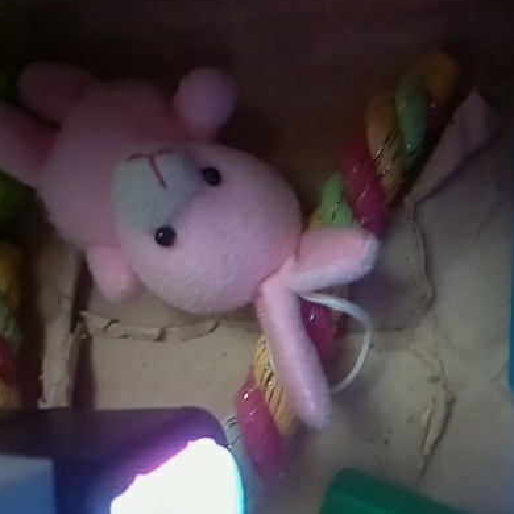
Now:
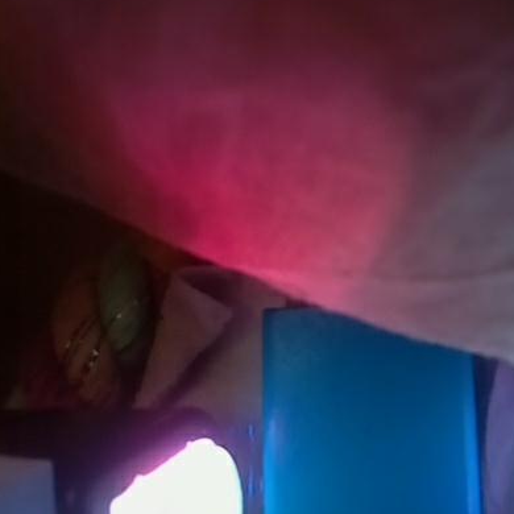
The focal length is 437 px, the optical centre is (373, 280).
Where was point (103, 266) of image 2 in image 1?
[399, 100]
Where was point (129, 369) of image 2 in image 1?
[412, 171]
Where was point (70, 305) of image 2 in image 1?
[379, 124]
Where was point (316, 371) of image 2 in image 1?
out of view
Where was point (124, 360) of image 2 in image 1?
[409, 164]
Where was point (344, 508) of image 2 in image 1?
out of view
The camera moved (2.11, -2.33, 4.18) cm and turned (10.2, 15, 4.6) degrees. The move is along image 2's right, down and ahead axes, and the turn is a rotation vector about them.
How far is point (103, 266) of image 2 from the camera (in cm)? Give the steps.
In image 1: (399, 100)
Lens distortion: too large to triangulate
Depth ≈ 7.5 cm
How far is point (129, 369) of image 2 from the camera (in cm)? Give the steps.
In image 1: (412, 171)
Lens distortion: too large to triangulate
Depth ≈ 7.5 cm
